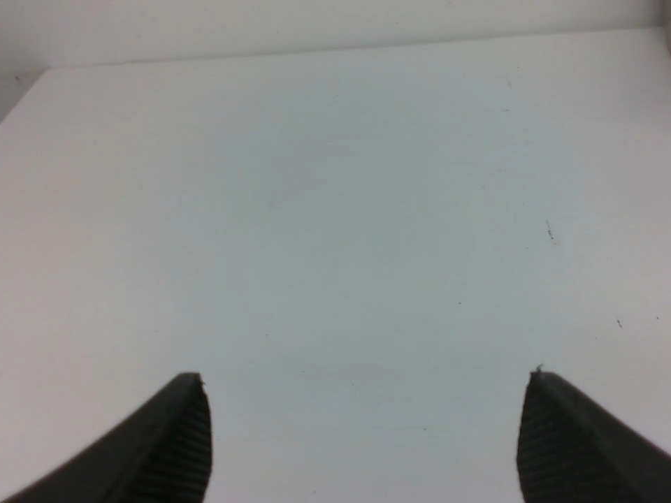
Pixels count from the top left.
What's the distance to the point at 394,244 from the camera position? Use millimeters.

356 millimeters

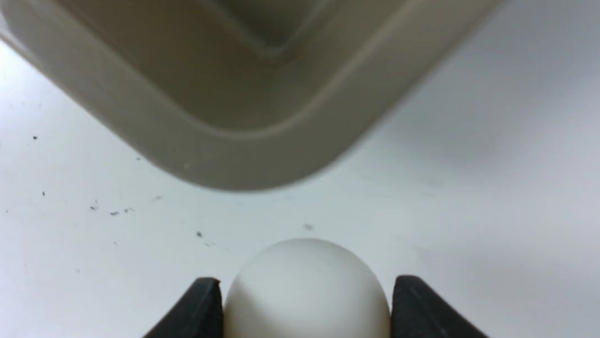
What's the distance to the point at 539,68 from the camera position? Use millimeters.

202 millimeters

